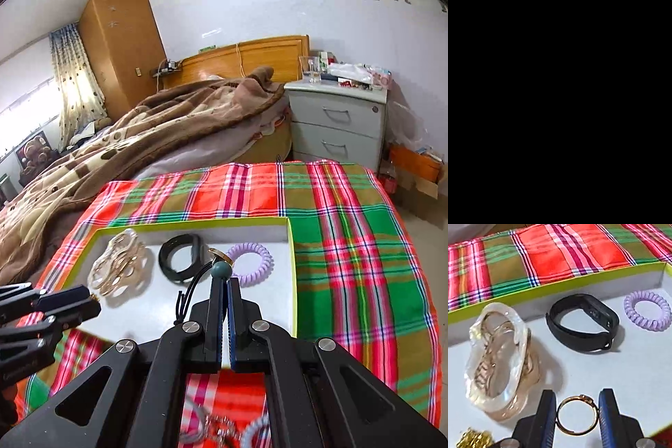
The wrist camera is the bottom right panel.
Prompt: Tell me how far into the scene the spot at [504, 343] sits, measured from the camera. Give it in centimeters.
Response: 18.7 cm or so.

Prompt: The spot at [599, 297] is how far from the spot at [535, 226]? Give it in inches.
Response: The distance is about 6.9 in.

